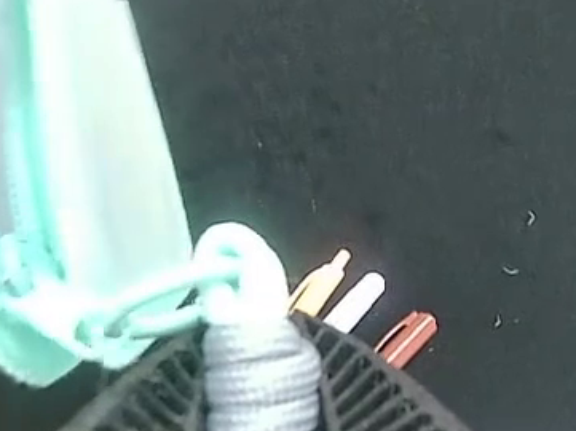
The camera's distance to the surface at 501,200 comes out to 38.4 centimeters.
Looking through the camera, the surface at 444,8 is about 40.4 centimeters away.
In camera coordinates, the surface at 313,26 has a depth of 37.2 centimeters.
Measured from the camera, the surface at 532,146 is 40.1 centimeters away.
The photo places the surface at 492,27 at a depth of 41.2 centimeters.
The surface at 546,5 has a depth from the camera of 43.2 centimeters.
